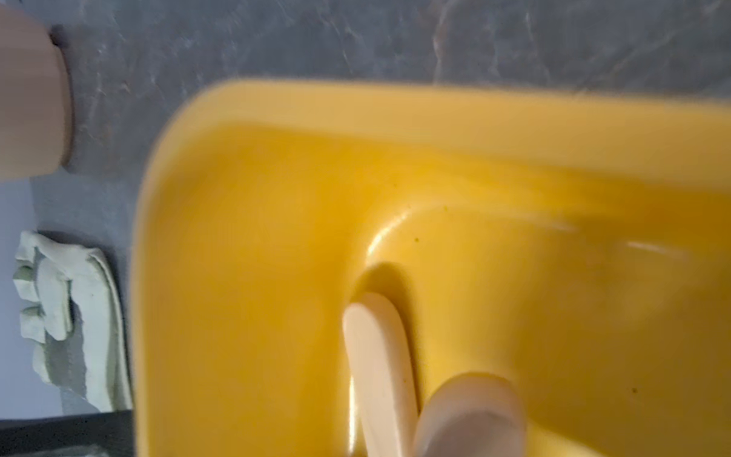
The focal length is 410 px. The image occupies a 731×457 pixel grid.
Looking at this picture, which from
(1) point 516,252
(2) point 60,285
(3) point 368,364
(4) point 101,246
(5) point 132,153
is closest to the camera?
(1) point 516,252

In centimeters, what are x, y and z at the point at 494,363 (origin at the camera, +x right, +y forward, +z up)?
(3.6, 10.6, -3.5)

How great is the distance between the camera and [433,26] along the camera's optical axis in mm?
119

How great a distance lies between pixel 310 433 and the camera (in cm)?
14.2

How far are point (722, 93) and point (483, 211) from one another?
5.7cm

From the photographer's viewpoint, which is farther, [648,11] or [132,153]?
[132,153]

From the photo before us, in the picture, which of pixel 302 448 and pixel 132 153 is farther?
pixel 132 153

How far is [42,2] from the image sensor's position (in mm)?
366

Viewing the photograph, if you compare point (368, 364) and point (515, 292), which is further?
point (368, 364)

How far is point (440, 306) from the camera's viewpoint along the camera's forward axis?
120mm

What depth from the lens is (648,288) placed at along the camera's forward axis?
78 millimetres

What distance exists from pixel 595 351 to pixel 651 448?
0.023 meters

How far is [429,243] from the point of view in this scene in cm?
12.2

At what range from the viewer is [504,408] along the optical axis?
0.240 feet

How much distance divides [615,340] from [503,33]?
7.6 cm

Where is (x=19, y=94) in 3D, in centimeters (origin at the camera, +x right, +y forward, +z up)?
(-21.6, 32.4, 7.7)

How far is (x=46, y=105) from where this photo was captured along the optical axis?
0.335 meters

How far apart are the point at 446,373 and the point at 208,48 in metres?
0.170

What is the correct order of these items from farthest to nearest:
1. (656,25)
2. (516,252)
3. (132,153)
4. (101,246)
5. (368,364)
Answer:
(101,246), (132,153), (368,364), (516,252), (656,25)

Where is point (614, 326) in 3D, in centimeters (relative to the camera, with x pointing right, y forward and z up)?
(5.7, 8.3, -2.1)

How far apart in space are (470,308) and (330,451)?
76 mm

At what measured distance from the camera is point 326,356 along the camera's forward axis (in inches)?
5.62

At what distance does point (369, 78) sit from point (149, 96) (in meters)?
0.164
